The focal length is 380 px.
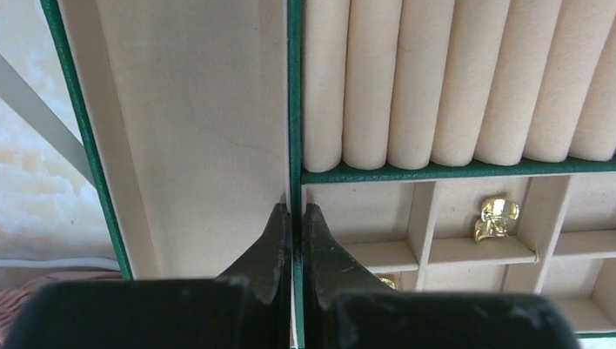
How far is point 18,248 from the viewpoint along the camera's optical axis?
0.219 m

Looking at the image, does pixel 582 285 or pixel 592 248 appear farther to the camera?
pixel 582 285

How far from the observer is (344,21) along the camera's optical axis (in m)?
0.110

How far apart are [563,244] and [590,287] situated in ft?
0.129

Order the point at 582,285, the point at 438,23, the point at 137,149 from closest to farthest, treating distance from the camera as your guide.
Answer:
the point at 438,23, the point at 137,149, the point at 582,285

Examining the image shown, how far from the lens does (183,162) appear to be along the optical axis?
140 millimetres

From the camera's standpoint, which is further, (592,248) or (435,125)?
(592,248)

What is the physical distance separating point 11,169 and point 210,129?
0.142 metres

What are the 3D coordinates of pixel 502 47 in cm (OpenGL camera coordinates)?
(6.0, 3.9, -11.6)

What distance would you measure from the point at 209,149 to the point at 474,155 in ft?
0.314

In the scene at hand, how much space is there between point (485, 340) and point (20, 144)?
0.234 m

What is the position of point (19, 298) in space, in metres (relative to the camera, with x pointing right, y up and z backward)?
(-0.152, -0.065, -0.195)

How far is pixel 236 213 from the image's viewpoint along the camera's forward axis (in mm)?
153

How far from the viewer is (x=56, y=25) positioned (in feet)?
0.334

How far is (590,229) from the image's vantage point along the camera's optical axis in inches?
6.49

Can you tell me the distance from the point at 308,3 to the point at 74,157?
16.1 centimetres

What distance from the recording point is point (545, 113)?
0.411 feet

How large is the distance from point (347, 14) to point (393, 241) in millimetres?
99

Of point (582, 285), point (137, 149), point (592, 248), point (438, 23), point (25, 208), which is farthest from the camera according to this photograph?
point (25, 208)

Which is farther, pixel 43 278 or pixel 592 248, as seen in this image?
pixel 43 278

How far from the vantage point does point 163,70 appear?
0.405ft

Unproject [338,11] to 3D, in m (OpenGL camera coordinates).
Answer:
(0.009, 0.047, -0.107)

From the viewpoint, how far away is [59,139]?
19.3cm
